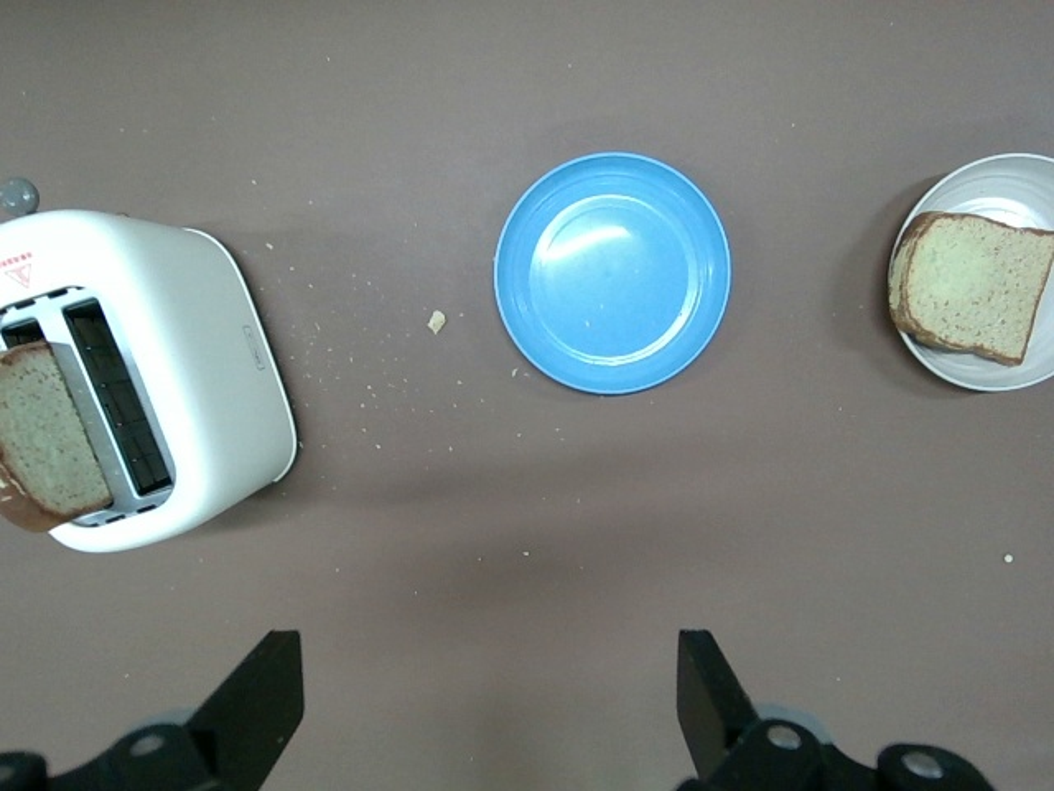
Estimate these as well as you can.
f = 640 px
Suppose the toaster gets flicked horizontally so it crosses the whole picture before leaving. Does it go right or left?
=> right
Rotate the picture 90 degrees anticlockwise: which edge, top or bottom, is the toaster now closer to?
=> bottom
